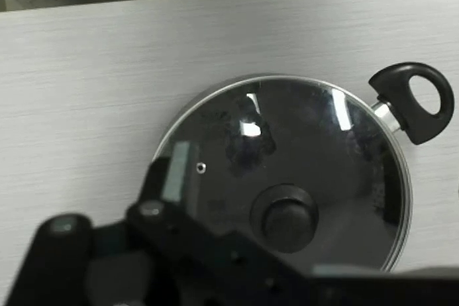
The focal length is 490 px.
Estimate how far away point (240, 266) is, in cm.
9.0
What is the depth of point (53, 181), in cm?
54.3
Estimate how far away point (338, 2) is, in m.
0.536
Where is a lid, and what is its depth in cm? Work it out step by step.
Location: (322, 167)
Edge pixels: (180, 117), (408, 218)
Size in the image = √((408 - 180)² + (218 - 117)²) = 249 px
Physical size ≈ 23.0 cm
Depth = focal length · physical size / size in the image = 490 · 23.0 / 249 = 45.3 cm
